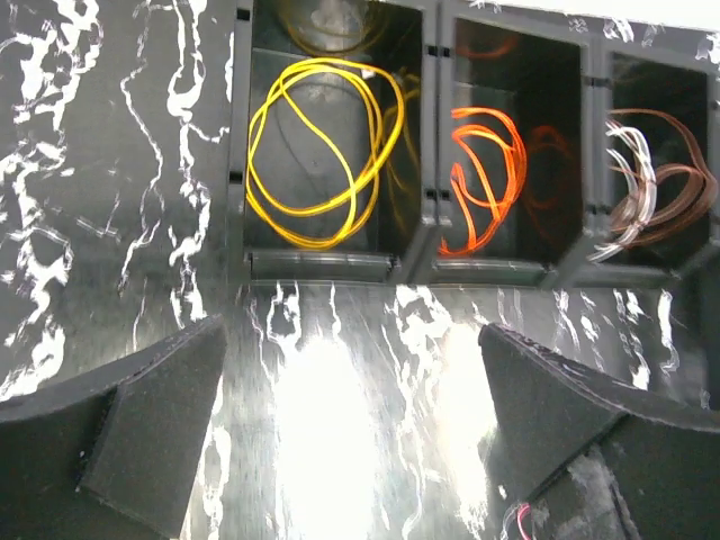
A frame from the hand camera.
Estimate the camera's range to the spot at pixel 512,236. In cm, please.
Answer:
36.6
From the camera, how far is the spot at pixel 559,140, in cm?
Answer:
32.4
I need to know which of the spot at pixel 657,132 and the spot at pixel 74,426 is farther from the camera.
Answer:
spot at pixel 657,132
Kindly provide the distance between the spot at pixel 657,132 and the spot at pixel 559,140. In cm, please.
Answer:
12.3
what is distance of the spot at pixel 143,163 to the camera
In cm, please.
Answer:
29.1
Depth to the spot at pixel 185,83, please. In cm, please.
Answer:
29.9
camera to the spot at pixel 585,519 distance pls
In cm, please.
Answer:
8.1
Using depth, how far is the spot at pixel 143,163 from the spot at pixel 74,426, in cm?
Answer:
26.1
